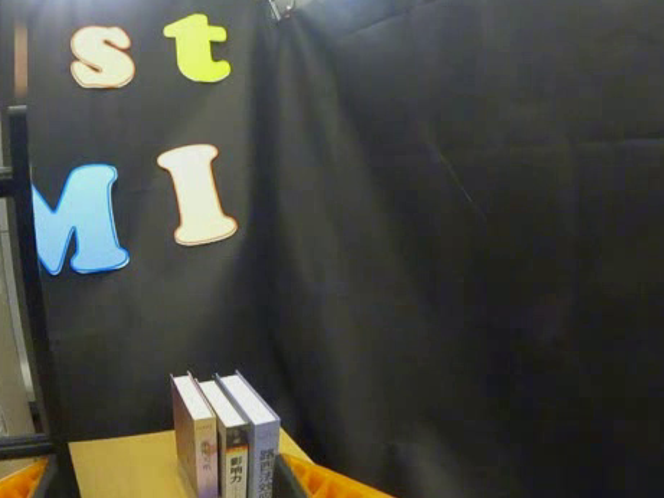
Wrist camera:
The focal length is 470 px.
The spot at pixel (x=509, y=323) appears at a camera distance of 83 cm.
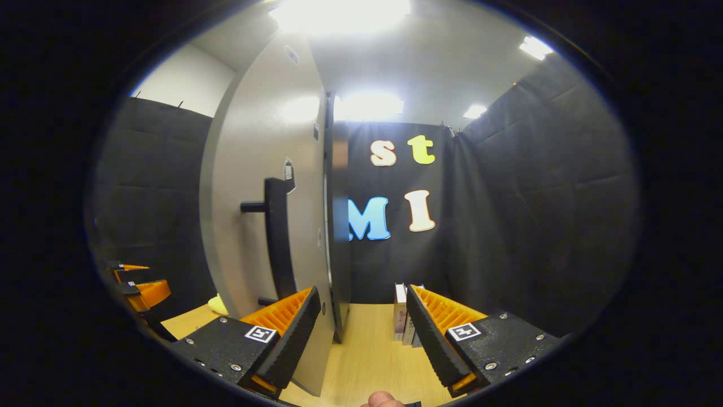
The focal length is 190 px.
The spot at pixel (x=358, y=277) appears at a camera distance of 97 cm.
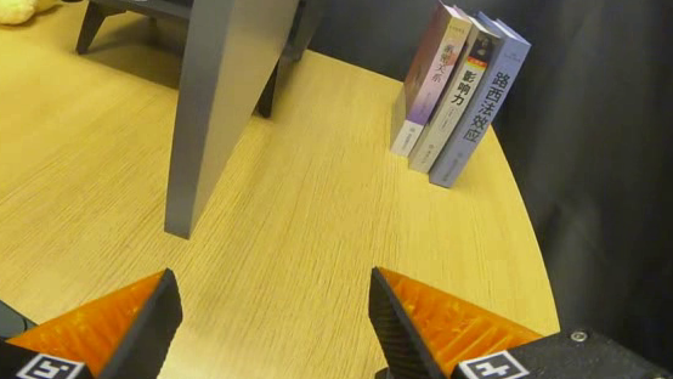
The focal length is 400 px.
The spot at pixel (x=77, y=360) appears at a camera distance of 8 cm.
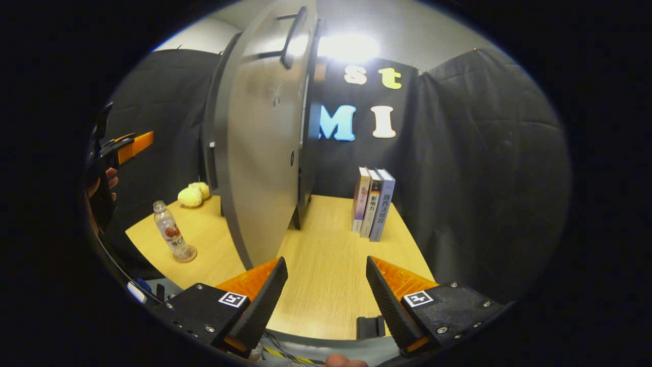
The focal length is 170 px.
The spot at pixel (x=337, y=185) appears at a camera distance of 104 cm.
